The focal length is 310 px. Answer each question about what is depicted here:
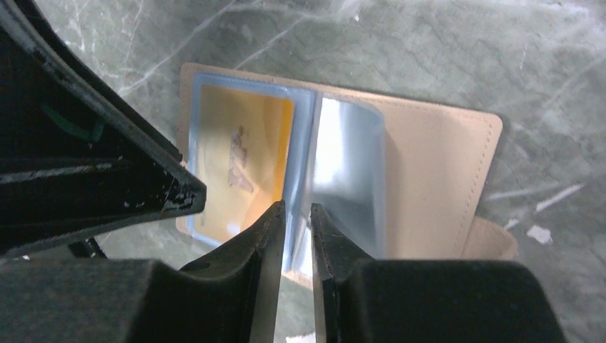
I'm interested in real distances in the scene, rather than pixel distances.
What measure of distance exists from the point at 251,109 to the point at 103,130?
0.071 m

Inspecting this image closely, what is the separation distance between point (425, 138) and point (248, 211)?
0.098m

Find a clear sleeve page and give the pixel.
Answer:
[351, 164]

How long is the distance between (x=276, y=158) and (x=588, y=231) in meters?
0.130

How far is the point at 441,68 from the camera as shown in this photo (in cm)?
12.2

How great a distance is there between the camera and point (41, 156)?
9.3cm

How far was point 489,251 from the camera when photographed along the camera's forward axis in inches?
5.03

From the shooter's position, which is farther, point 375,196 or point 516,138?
point 375,196

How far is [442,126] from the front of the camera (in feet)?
0.414

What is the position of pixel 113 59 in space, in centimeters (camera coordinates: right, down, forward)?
(-12.8, -7.3, 20.3)

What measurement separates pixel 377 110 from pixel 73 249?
0.274 metres

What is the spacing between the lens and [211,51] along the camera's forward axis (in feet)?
0.551

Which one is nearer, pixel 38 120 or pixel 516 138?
pixel 38 120

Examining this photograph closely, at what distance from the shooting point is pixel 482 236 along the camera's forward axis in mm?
128

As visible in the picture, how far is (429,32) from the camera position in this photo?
12.2 centimetres

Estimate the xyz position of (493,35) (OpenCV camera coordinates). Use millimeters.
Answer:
(68, -50, 113)

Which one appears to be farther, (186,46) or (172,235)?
(172,235)

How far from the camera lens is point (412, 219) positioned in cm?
13.9
